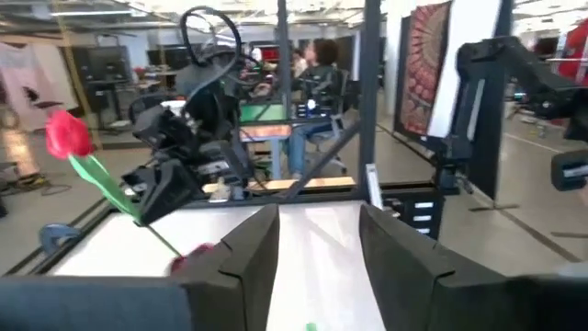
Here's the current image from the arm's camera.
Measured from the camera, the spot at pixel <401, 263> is 74 millimeters away.
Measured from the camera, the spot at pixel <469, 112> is 754 millimeters away.
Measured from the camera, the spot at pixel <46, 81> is 4695 millimeters away.
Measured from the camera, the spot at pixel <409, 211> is 866 millimeters away.
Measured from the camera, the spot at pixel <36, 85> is 4615 millimeters away.
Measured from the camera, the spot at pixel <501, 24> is 2094 millimeters away.
